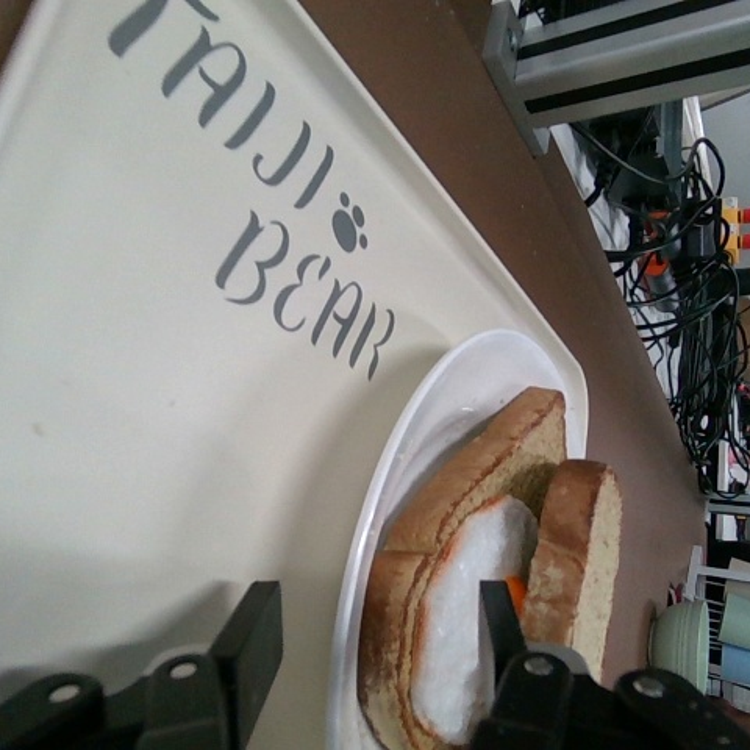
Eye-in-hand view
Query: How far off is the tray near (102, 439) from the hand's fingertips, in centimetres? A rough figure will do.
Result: 8 centimetres in a straight line.
